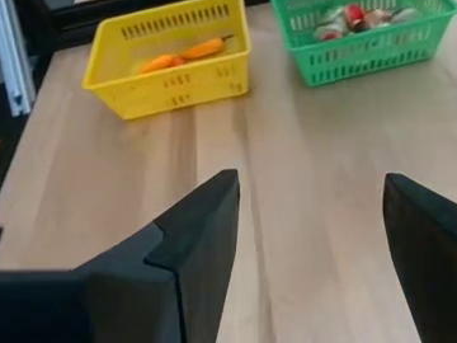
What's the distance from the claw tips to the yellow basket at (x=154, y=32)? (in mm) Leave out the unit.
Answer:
380
